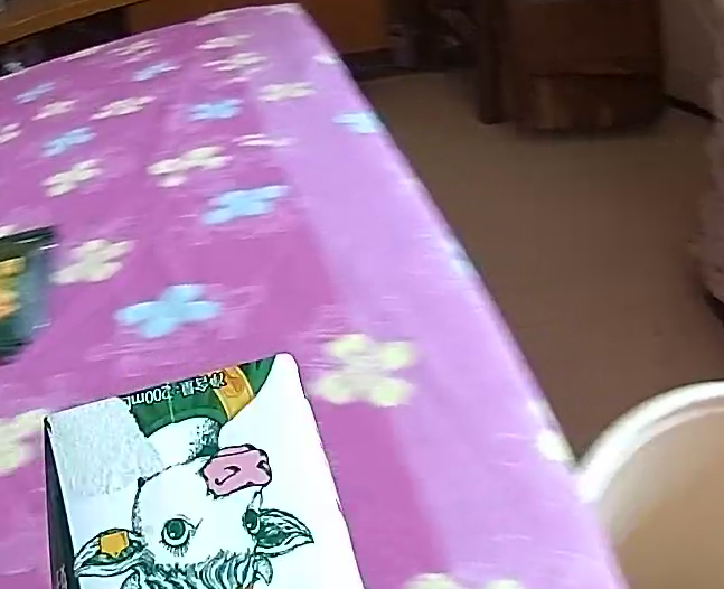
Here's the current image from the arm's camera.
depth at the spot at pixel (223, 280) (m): 0.31
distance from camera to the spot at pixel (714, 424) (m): 0.35
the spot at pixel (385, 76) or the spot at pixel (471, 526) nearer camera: spot at pixel (471, 526)
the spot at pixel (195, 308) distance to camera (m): 0.30
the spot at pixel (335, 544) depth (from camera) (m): 0.10
